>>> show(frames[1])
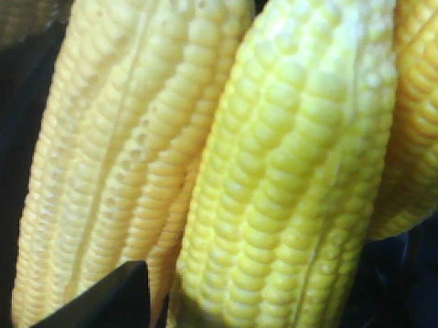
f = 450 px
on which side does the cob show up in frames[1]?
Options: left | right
right
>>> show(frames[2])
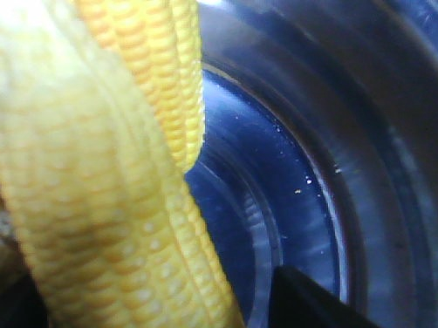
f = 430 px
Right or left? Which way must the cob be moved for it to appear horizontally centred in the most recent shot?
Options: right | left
right
